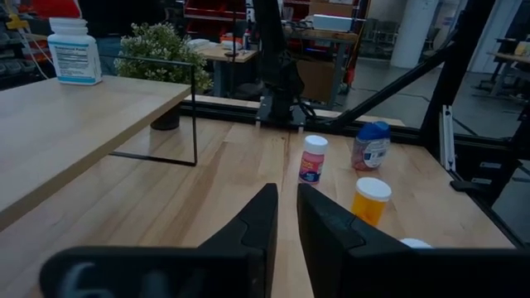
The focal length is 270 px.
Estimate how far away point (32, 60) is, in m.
3.268
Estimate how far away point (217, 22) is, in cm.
341.6
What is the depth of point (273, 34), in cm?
56.4
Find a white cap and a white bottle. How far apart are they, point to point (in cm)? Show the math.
White cap: pixel (374, 189), depth ≈ 35.3 cm
White bottle: pixel (72, 45), depth ≈ 34.6 cm
Offset across the image ≈ 43.9 cm
Depth offset = 35.3 - 34.6 = 0.7 cm
Distance = sqrt(offset across the image^2 + depth offset^2) = sqrt(43.9^2 + 0.7^2) = 43.9 cm
